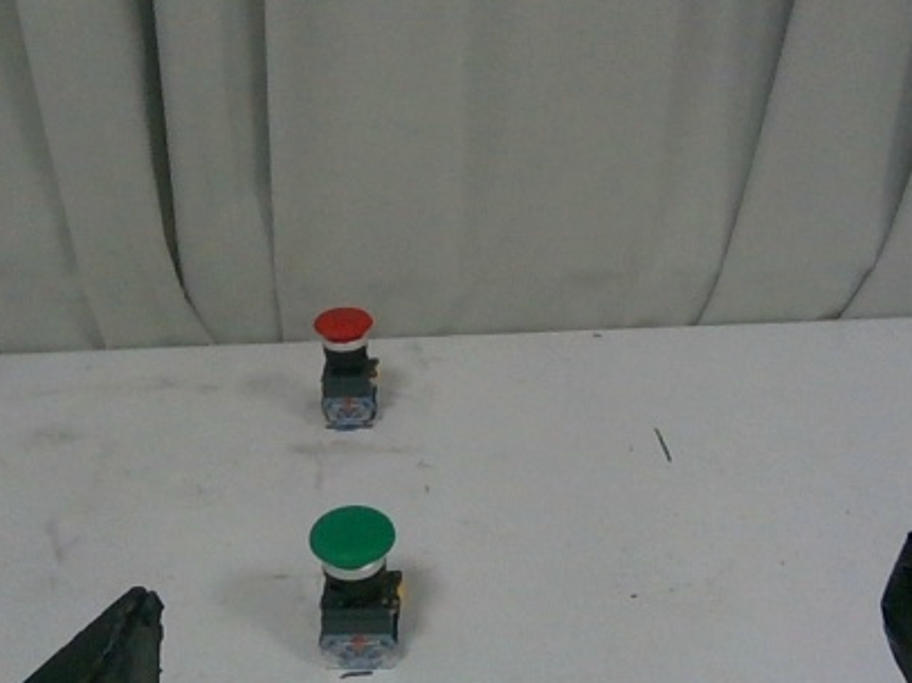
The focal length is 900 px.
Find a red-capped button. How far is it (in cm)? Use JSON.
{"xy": [340, 324], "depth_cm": 57.3}
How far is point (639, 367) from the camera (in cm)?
66.3
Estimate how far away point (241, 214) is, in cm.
63.4
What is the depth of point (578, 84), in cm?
58.6
